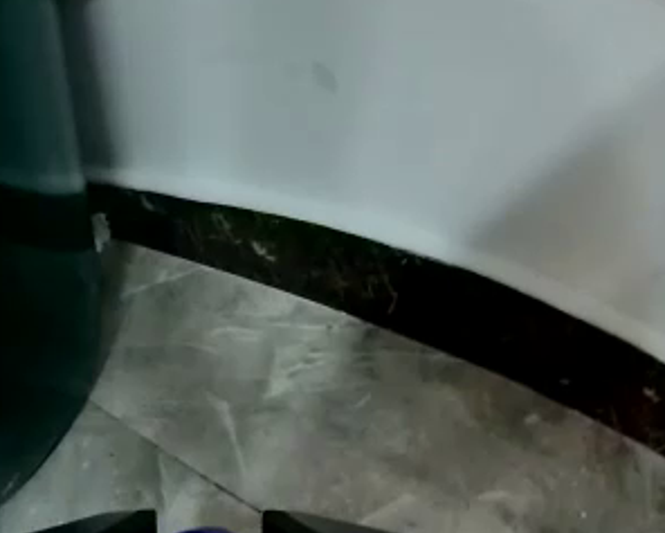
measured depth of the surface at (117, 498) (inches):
7.6
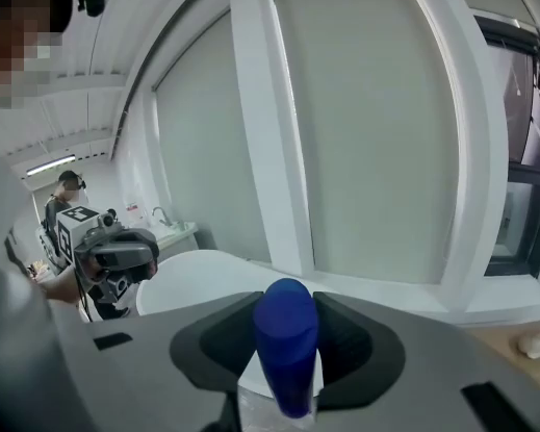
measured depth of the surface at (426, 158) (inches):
18.3
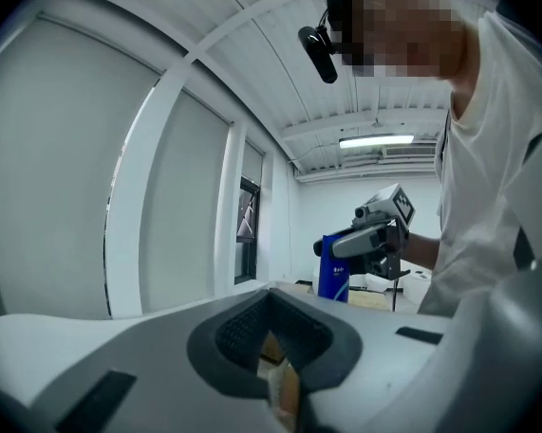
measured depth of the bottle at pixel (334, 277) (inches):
6.9
